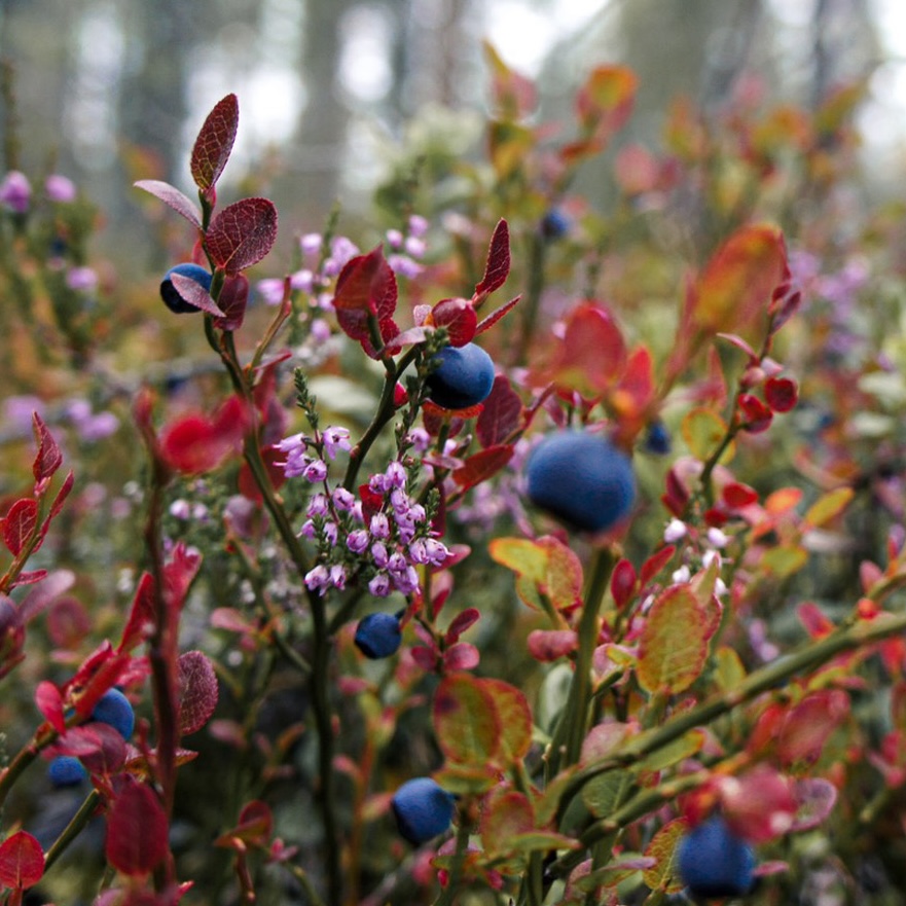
### Estimate, in the real 3D scene, the distance from the green leaf at (674, 642) to the ripe blueberry at (581, 480). Answer in mm. Format: JSON
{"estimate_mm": 25}

### How much distance separates the camera from the ripe blueberry at (581, 480), in mm? Format: JSON
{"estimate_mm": 95}

